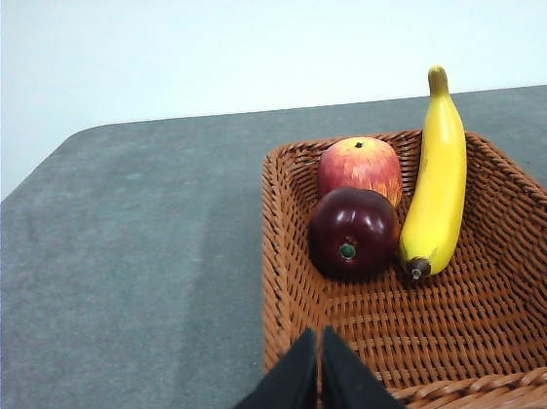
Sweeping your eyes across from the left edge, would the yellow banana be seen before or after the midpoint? After
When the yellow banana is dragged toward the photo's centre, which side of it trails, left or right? Right
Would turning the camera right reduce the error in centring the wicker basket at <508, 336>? Yes
